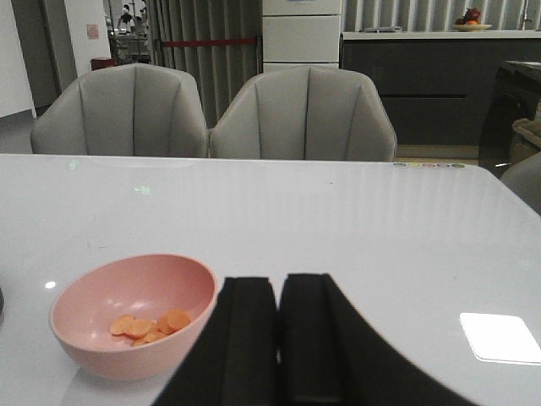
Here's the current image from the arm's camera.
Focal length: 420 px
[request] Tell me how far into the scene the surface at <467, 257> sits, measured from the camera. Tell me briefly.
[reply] The surface at <467, 257> is at a depth of 0.517 meters.
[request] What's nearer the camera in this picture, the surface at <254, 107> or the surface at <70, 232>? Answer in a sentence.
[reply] Of the surface at <254, 107> and the surface at <70, 232>, the one in front from the camera's view is the surface at <70, 232>.
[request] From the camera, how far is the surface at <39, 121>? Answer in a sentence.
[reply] From the lens, the surface at <39, 121> is about 1.149 meters away.
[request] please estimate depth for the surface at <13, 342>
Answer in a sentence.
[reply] From where the picture was taken, the surface at <13, 342> is about 0.387 meters away.
